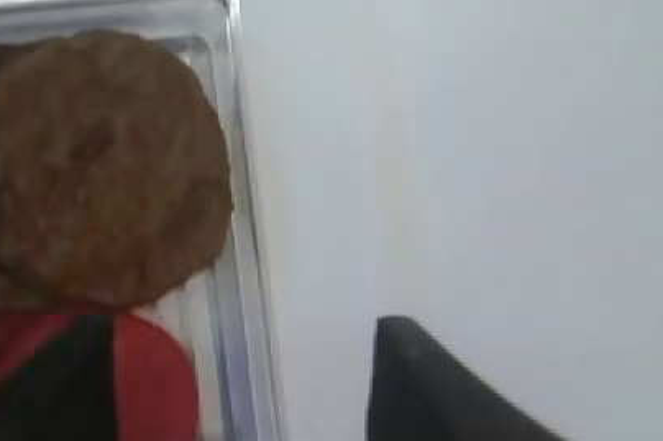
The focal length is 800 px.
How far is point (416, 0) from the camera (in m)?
0.29
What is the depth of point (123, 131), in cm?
25.1
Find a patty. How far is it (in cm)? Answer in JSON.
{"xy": [97, 166], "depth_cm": 24.6}
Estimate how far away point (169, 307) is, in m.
0.29
